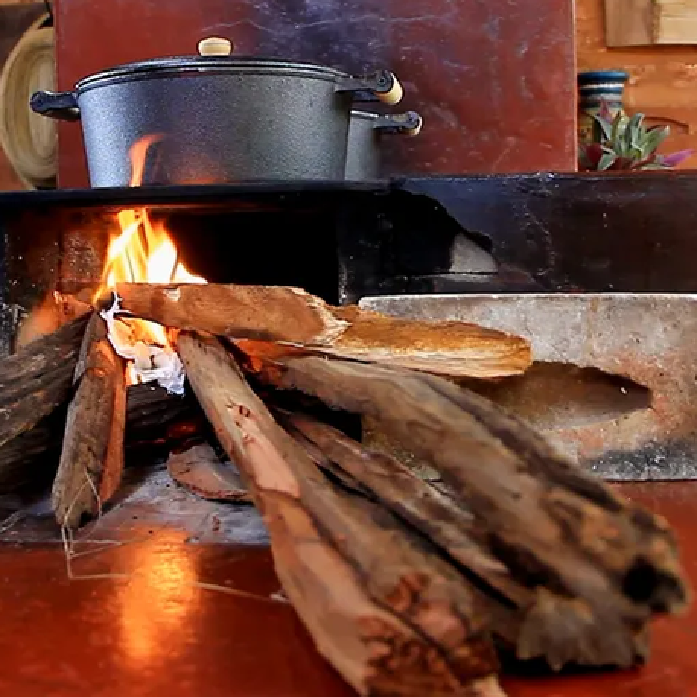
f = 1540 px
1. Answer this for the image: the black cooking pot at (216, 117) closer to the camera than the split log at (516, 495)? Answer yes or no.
No
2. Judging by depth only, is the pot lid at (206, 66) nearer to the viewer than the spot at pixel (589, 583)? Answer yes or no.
No
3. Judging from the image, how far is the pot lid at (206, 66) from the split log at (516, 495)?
681 mm
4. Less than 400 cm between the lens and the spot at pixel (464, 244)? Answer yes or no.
Yes
